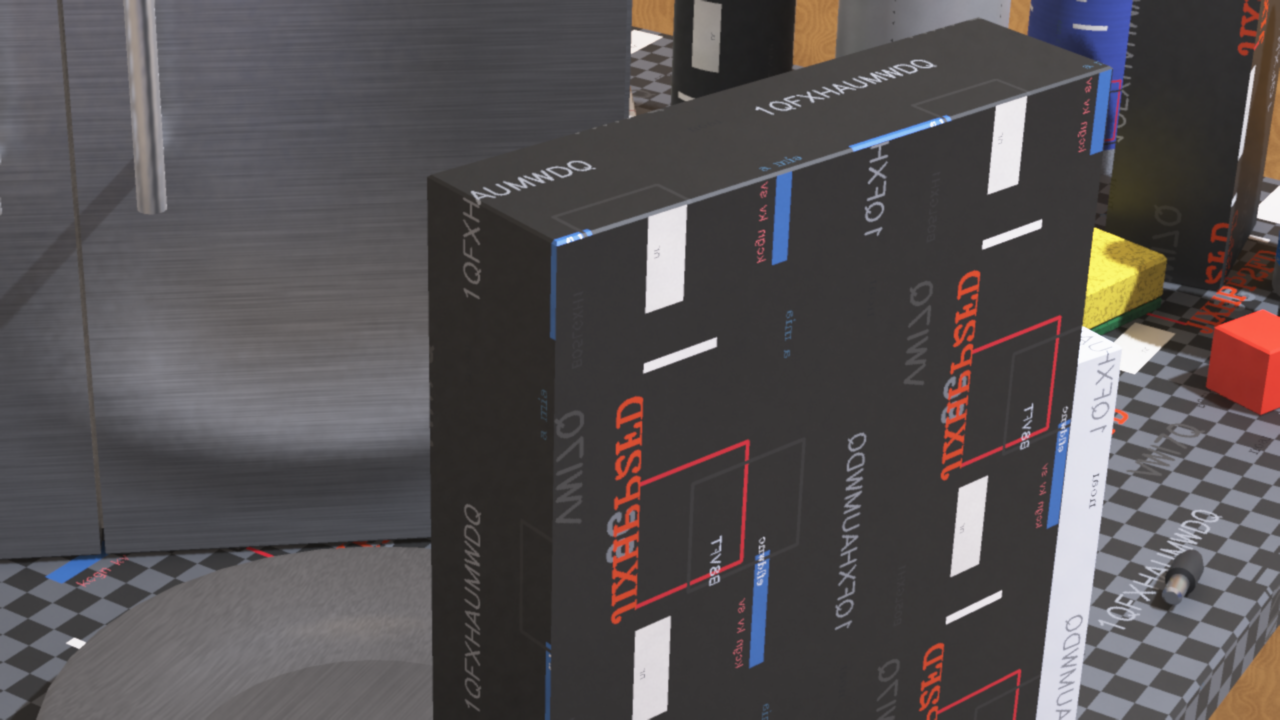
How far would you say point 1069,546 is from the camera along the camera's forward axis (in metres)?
0.882

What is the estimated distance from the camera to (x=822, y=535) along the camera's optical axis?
2.498 ft

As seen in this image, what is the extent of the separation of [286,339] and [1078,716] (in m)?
0.341

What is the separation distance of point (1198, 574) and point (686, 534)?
0.394 metres

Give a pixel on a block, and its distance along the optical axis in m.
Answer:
(1247,362), 1.188 m

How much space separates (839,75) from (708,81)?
2.060ft

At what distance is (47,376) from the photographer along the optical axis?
101.0 cm

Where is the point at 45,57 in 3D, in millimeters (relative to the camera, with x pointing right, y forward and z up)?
(-220, 951, 112)

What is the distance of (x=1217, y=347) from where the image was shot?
1.201 meters

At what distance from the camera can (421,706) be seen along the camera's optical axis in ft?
3.141

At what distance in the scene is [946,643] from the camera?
825mm

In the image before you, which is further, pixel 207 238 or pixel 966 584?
pixel 207 238

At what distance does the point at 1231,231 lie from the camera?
1.306 metres

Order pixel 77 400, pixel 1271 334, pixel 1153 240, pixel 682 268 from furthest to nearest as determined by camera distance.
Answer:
pixel 1153 240
pixel 1271 334
pixel 77 400
pixel 682 268

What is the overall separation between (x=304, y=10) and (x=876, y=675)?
339 millimetres

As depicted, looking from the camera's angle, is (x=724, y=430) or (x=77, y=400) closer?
(x=724, y=430)

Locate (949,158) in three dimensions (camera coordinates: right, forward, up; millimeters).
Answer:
(89, 735, 58)

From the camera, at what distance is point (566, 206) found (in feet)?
2.184
